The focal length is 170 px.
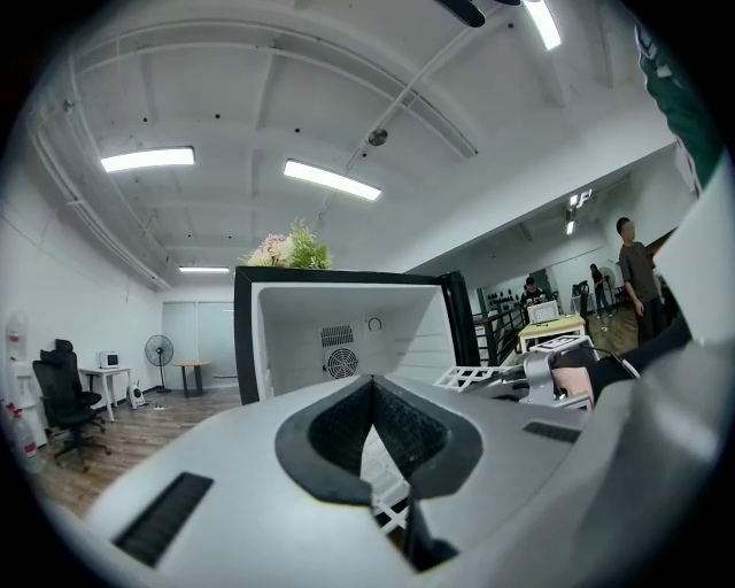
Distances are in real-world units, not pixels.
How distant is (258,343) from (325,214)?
12.370ft

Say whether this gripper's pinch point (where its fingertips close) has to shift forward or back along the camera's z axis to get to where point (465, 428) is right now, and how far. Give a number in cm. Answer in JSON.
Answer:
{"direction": "back", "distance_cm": 6.1}

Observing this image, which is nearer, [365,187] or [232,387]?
[365,187]

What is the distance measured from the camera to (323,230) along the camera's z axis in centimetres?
400.7

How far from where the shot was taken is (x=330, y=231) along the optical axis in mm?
4099

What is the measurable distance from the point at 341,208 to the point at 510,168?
3.027 metres

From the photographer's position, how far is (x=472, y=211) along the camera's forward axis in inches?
87.64

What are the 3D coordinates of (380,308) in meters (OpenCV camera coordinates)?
(0.033, 0.044, 0.433)

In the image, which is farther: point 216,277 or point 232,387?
point 216,277

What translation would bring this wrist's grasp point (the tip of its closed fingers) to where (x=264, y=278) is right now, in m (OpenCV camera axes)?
(-0.141, -0.069, 0.094)

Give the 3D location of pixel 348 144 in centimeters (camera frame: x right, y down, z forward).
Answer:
(-27.0, -209.7, 202.5)

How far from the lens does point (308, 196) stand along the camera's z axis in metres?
2.920

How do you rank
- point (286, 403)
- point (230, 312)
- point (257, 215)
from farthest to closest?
point (230, 312) → point (257, 215) → point (286, 403)

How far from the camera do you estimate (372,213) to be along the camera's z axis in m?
3.659

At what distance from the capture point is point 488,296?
516.2 centimetres

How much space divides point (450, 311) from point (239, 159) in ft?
10.463

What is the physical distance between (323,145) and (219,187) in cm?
190.3

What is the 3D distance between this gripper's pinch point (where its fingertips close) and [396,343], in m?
0.411

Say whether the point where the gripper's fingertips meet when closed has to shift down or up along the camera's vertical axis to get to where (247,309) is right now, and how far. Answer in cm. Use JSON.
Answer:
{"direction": "up", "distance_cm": 3.1}

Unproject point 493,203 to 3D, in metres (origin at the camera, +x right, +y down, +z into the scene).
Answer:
(1.762, -1.223, 1.962)

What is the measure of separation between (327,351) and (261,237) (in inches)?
174.49

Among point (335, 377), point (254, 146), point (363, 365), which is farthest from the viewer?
point (254, 146)

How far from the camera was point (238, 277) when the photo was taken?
0.611ft

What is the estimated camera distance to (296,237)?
0.736ft

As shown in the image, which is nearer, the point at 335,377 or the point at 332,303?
the point at 332,303

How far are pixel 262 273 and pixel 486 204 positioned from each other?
2867mm

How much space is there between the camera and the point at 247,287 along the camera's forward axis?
0.190 metres
